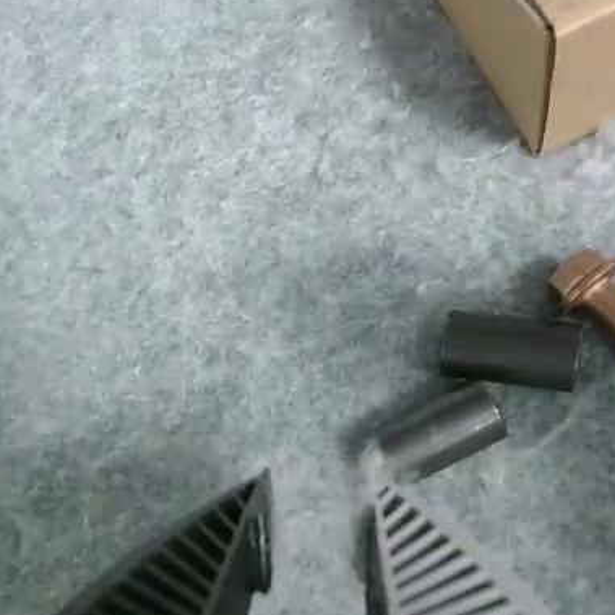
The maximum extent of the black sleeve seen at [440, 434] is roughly 3.0cm.
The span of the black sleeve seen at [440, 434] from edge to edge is 1.6cm.
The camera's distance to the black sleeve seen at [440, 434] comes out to 18.0cm.
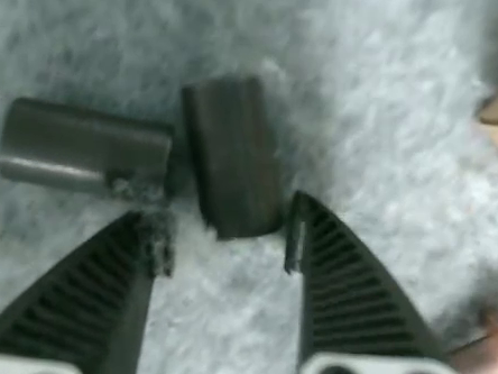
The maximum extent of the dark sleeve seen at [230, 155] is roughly 3.4cm.
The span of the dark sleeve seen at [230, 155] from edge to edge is 1.8cm.
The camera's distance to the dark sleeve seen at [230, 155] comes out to 10.5cm.
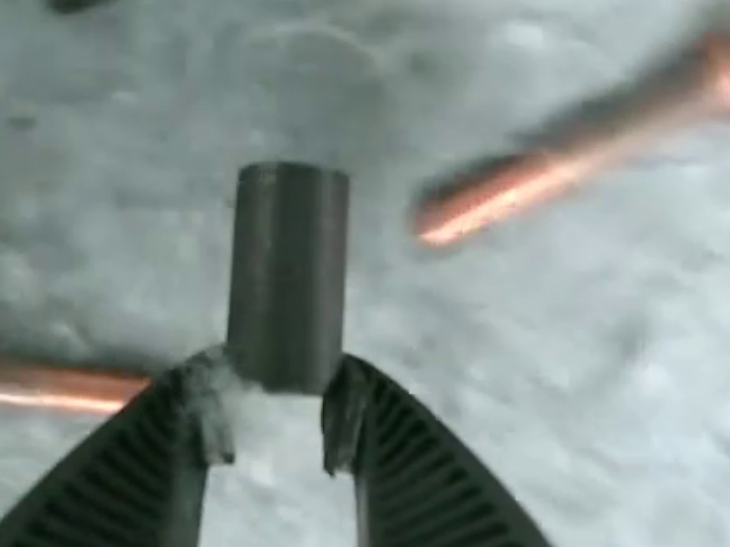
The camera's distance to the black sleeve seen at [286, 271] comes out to 11.2cm.
